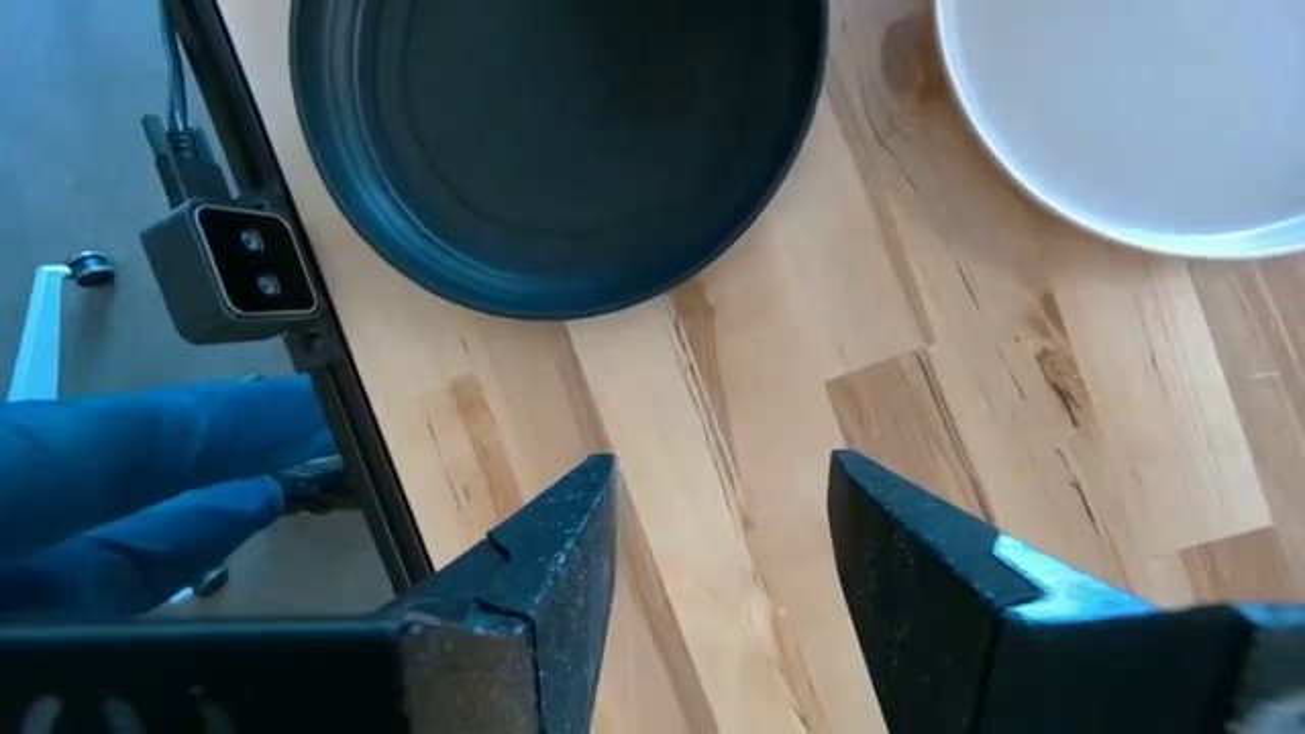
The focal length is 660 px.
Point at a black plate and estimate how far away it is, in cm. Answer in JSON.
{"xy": [555, 139], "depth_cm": 25.7}
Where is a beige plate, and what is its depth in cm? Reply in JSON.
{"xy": [1134, 98], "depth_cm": 22.8}
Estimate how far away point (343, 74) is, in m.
0.255
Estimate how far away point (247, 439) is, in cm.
87.7
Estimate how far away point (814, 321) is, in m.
0.252
